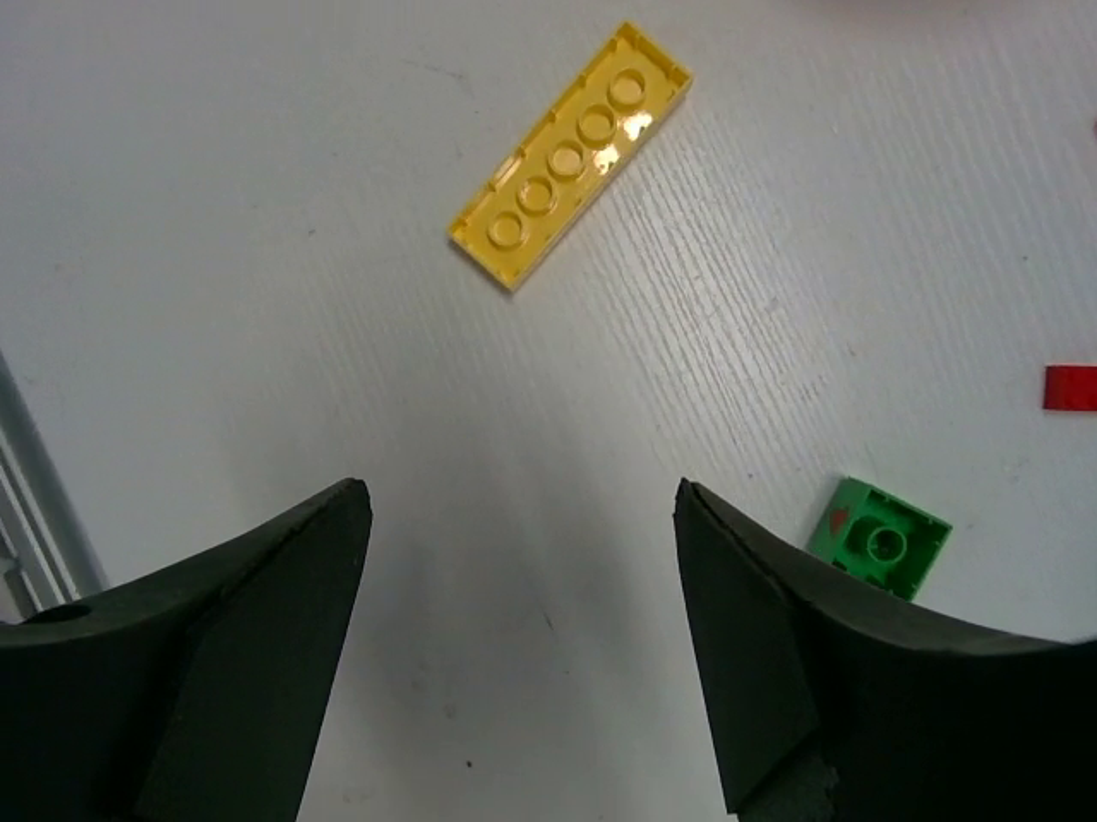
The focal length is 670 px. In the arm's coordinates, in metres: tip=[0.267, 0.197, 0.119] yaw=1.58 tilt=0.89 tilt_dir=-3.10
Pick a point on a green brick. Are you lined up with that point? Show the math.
Green brick: at (883, 536)
Going straight down, the gripper lands at: (544, 464)
Error right in the picture ≈ 0.119 m
Error up in the picture ≈ -0.023 m
Picture right, in the arm's axes = (cos(yaw), sin(yaw)) = (cos(1.58), sin(1.58)) = (-0.009, 1.000)
Picture up, in the arm's axes = (-sin(yaw), cos(yaw)) = (-1.000, -0.009)
Move = error right × picture right + error up × picture up = 0.119 × (-0.009, 1.000) + (-0.023) × (-1.000, -0.009) = (0.022, 0.119) m
Target = tip + move = (0.267, 0.197) + (0.022, 0.119) = (0.289, 0.316) m
Length of the move = √(0.022² + 0.119²) = 0.121 m
Lined up (within 0.02 m)? 0.121 ≥ 0.02, so no
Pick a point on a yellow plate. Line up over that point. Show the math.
Yellow plate: at (569, 154)
Going straight down, the gripper lands at: (544, 464)
Error right in the picture ≈ 0.010 m
Error up in the picture ≈ 0.110 m
Picture right, in the arm's axes = (cos(yaw), sin(yaw)) = (cos(1.58), sin(1.58)) = (-0.009, 1.000)
Picture up, in the arm's axes = (-sin(yaw), cos(yaw)) = (-1.000, -0.009)
Move = error right × picture right + error up × picture up = 0.010 × (-0.009, 1.000) + 0.110 × (-1.000, -0.009) = (-0.110, 0.009) m
Target = tip + move = (0.267, 0.197) + (-0.110, 0.009) = (0.157, 0.206) m
Length of the move = √((-0.110)² + 0.009²) = 0.110 m
Already lined up (within 0.02 m)? 0.110 ≥ 0.02, so no
